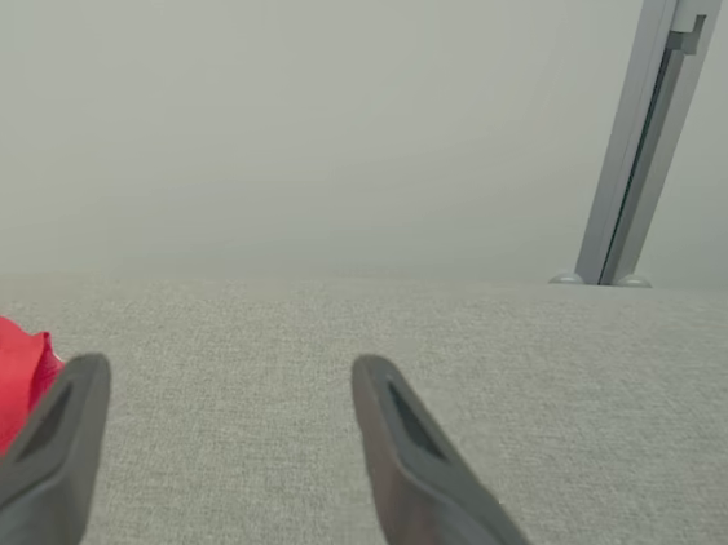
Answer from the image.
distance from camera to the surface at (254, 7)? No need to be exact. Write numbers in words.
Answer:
Twenty-four inches.
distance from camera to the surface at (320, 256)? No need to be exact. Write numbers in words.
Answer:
Twenty-nine inches.
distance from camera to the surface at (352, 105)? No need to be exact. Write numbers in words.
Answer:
Twenty-six inches.
